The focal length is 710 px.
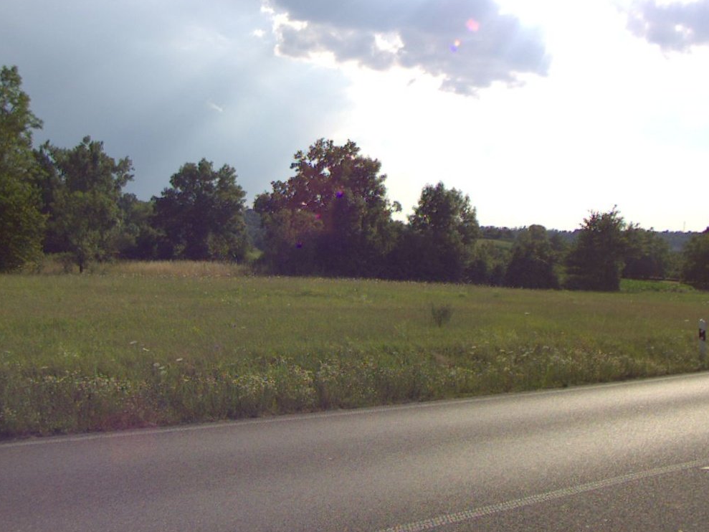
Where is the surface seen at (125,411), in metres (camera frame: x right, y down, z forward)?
(-2.63, 1.61, 7.81)

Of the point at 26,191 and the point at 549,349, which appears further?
the point at 26,191

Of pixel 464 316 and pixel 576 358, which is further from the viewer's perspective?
pixel 464 316

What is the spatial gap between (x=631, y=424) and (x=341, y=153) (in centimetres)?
7116

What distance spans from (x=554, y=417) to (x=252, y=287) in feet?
47.3

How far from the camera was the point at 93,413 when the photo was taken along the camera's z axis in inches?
303

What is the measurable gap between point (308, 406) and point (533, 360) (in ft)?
19.1

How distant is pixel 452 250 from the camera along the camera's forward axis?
70006mm

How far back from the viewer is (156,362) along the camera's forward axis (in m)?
8.52

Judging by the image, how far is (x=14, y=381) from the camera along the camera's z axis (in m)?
6.98

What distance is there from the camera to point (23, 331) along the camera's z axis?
10.8m

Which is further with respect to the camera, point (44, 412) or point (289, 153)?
point (289, 153)

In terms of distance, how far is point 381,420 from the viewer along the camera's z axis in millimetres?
8301

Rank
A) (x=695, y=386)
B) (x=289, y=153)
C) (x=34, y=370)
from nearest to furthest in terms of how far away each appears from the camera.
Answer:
(x=34, y=370)
(x=695, y=386)
(x=289, y=153)

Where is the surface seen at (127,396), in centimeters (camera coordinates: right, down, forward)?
(-272, 149, 813)

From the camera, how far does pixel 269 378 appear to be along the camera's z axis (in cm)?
940

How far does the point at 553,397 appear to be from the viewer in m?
10.7

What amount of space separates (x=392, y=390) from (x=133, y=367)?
12.5 feet

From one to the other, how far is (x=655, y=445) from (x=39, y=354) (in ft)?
23.8

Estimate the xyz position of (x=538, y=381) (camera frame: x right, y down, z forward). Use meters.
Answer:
(3.12, 1.93, 12.71)

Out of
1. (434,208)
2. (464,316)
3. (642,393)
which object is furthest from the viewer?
(434,208)

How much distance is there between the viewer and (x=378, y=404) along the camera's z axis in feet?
31.1

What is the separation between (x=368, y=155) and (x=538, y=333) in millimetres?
53852
